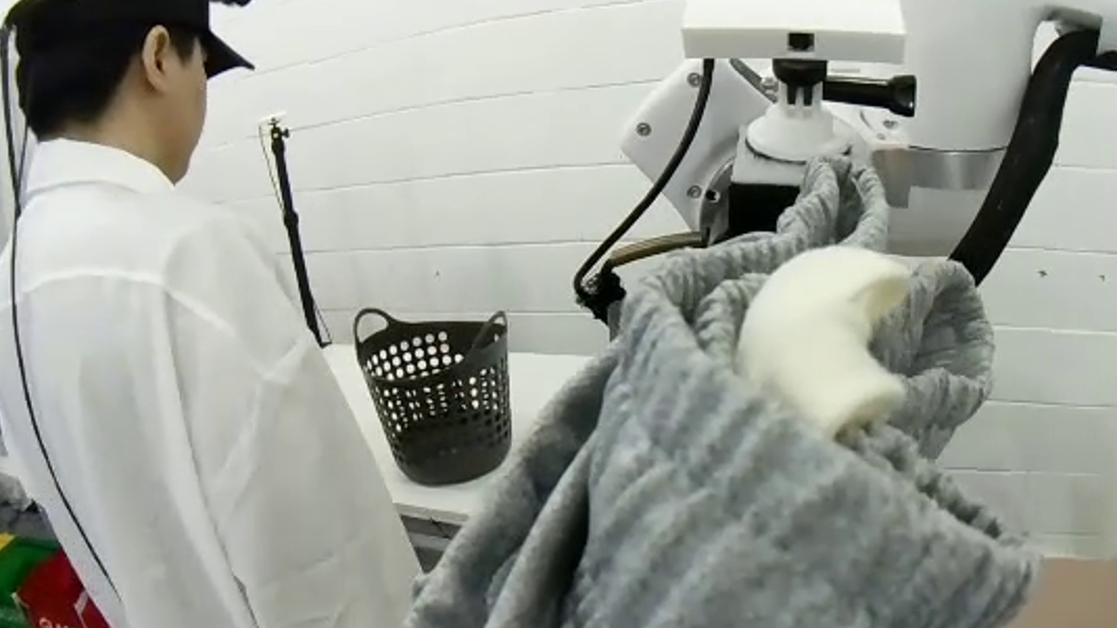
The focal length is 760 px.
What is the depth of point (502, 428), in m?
1.145
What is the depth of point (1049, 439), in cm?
163.2
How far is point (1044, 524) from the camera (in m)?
1.701
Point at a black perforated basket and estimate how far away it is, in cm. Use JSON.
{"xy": [449, 374], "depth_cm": 105.5}
